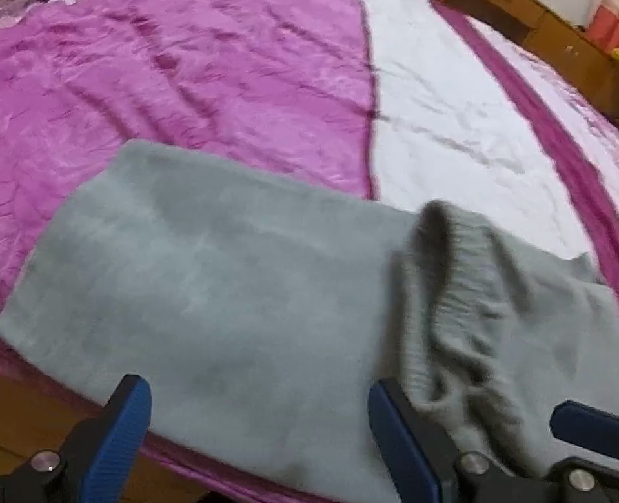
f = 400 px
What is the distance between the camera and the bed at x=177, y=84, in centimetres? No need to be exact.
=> Approximately 29 cm.
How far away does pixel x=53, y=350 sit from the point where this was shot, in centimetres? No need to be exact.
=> Approximately 13 cm.
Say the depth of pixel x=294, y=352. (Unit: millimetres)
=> Approximately 164 mm.
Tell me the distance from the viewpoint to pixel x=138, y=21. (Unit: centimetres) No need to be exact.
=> Approximately 35 cm.
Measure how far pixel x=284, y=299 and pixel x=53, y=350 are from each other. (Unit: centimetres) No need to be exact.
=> Approximately 10 cm.
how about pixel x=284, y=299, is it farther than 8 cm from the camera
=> Yes.
